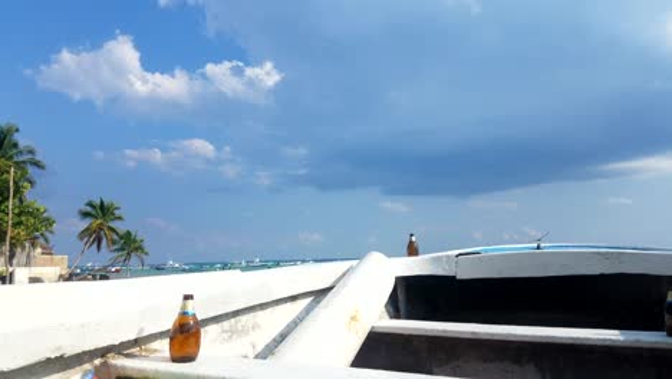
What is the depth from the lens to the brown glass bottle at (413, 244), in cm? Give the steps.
Opposite edges: (410, 232), (413, 256)
Actual size parallel to the image plane ≈ 33.0 cm
Size in pixels = √((413 - 410)² + (256 - 232)²) = 24 px
Focal length ≈ 500 px
Distance = focal length × actual size / size in pixels = 500 × 33.0 / 24 = 687.5 cm
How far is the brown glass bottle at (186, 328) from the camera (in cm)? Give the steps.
Opposite edges: (185, 294), (184, 363)
Actual size parallel to the image plane ≈ 31.3 cm
Size in pixels = √((185 - 184)² + (363 - 294)²) = 69 px
Distance = focal length × actual size / size in pixels = 500 × 31.3 / 69 = 226.8 cm
